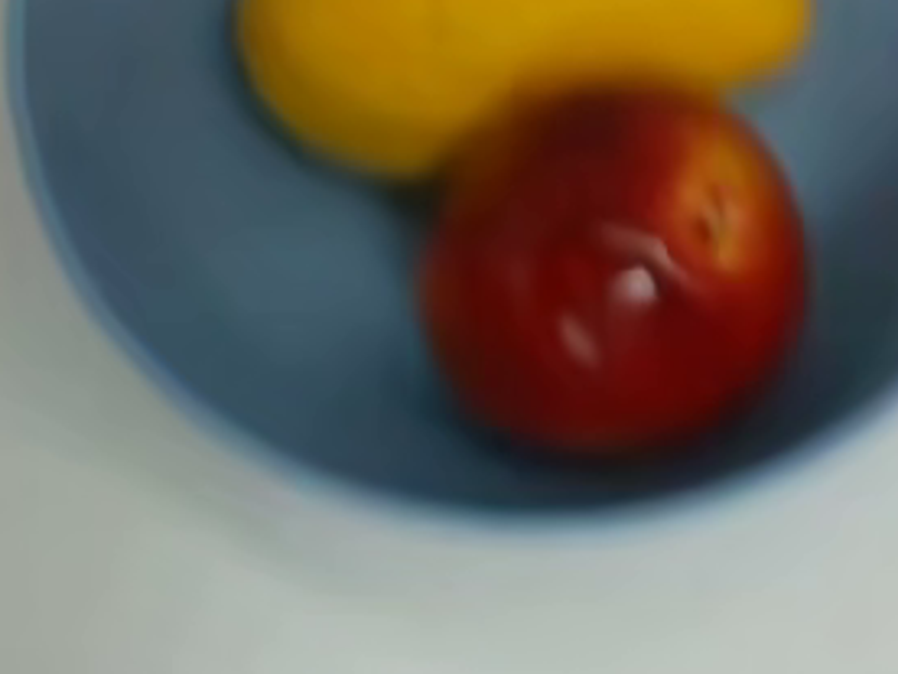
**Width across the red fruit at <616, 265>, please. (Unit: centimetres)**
7.2 centimeters

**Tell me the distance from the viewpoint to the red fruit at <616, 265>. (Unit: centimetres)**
35.4 centimeters

